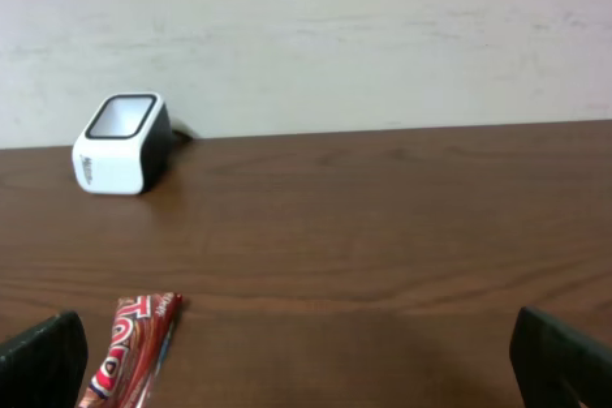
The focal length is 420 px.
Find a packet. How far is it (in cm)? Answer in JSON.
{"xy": [116, 399], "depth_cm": 25.7}
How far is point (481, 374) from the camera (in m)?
0.263
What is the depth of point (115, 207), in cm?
46.8
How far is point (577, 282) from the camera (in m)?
0.322
